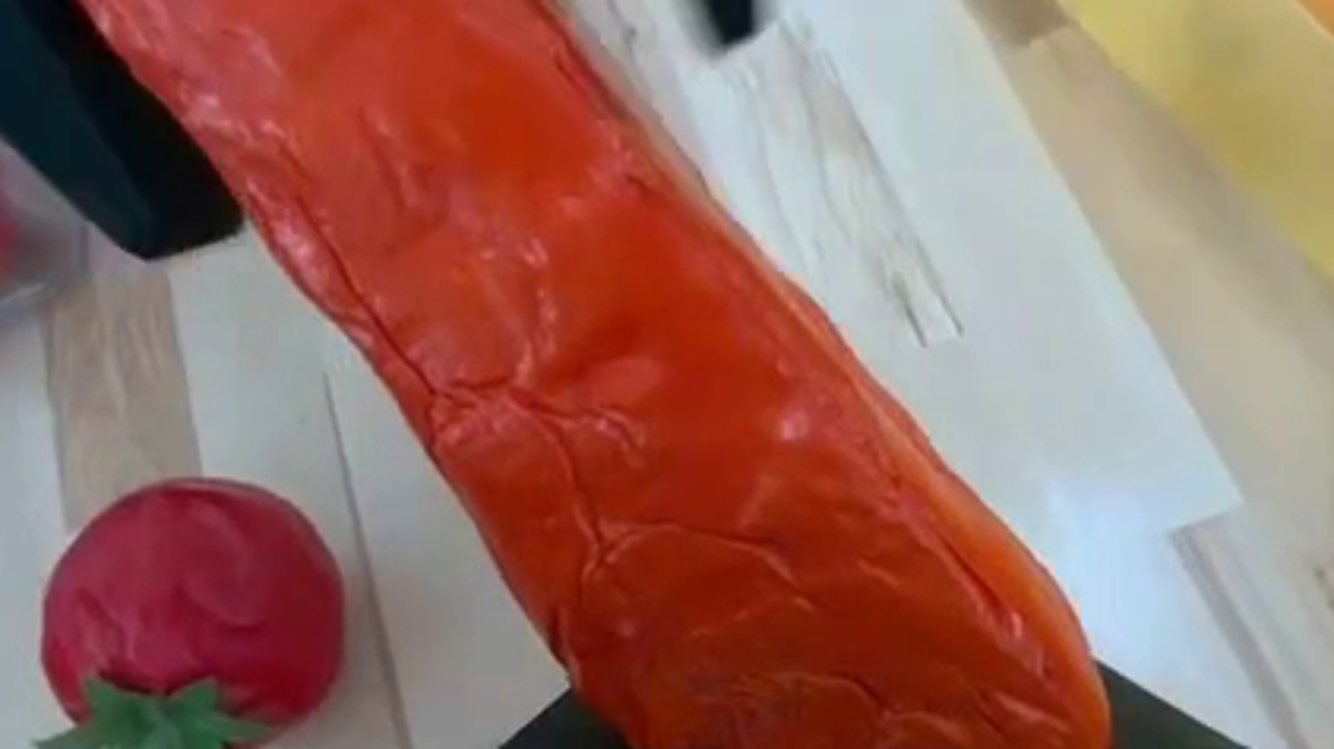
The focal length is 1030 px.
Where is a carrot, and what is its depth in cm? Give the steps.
Location: (807, 624)
Edges: (443, 473), (751, 251)
Size in pixels = sqrt((751 - 443)^2 + (473 - 251)^2) = 380 px
Real size ≈ 2.5 cm
Distance from the camera = focal length * real size / size in pixels = 1030 * 2.5 / 380 = 6.8 cm
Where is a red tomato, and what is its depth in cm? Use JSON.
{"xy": [191, 646], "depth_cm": 22.1}
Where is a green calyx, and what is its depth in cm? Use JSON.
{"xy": [175, 728], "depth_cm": 22.8}
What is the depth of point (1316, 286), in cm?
26.3
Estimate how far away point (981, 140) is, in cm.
29.3
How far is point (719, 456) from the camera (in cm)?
6.6
